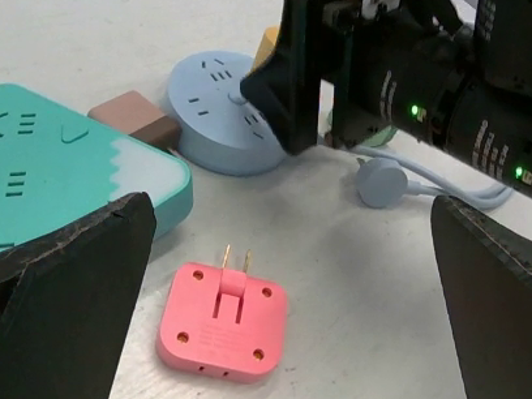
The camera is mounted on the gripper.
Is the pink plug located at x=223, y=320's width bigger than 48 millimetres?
Yes
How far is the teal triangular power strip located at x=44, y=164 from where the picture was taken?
About 26.7 centimetres
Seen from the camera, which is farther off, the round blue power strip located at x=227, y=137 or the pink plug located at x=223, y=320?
The round blue power strip
